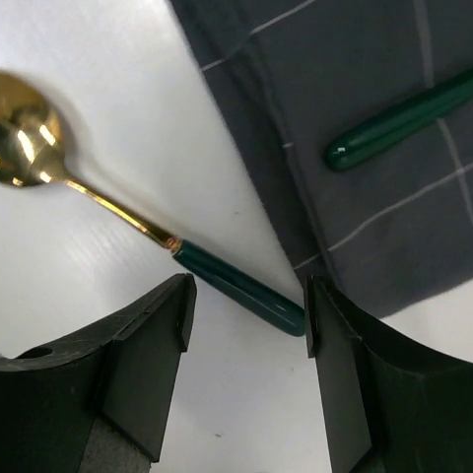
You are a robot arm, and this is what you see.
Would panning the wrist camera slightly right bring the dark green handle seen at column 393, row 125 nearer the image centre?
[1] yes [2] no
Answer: [1] yes
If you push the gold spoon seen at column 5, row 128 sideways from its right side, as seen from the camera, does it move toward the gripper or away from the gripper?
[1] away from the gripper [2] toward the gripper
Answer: [1] away from the gripper
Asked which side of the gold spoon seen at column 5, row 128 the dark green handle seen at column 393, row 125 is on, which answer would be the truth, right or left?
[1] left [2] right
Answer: [2] right
